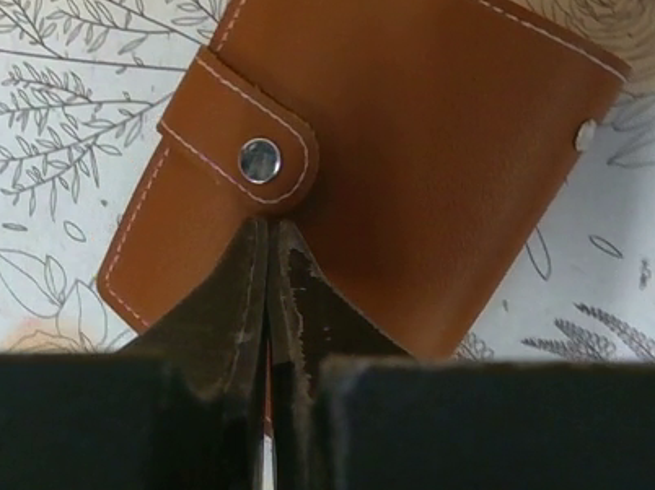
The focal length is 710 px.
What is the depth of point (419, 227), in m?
0.14
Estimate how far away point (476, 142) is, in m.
0.14
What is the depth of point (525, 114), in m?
0.13
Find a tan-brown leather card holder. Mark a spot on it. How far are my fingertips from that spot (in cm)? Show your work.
Where the fingertips would meet: at (270, 238), depth ≈ 14.9 cm
Tan-brown leather card holder: at (390, 95), depth ≈ 14.2 cm
Ahead = object depth - fingertip depth = 14.2 - 14.9 = -0.7 cm
Right of the fingertips ≈ 2.4 cm
Down from the fingertips ≈ -3.0 cm
Straight-line distance = √(ahead² + right² + down²) = √((-0.7)² + 2.4² + (-3.0)²) = 3.9 cm
